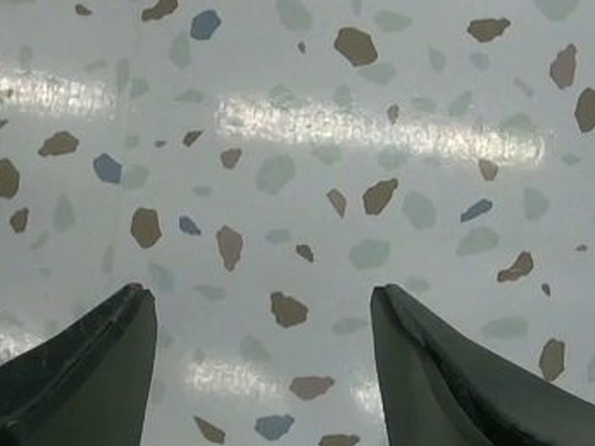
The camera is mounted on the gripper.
**Question:** Need the farther of pixel 407,369 and pixel 437,267 from the camera. Answer in JSON.
**Answer:** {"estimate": "pixel 437,267"}

**Question:** Measure how far pixel 437,267 and pixel 461,90 are from each other. (in metres) A rough figure will do. Answer in JSON.
**Answer:** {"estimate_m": 0.08}

**Question:** What's the distance between pixel 404,266 and pixel 112,439 in metres? A rough figure will do. Answer in JSON.
**Answer:** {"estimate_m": 0.23}

**Question:** Distance of pixel 461,90 from the lens in metres? A rough figure will do. Answer in JSON.
**Answer:** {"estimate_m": 0.32}

**Question:** Check which of pixel 445,383 and pixel 404,266 is farther from the camera. Answer in JSON.
**Answer:** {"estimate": "pixel 404,266"}

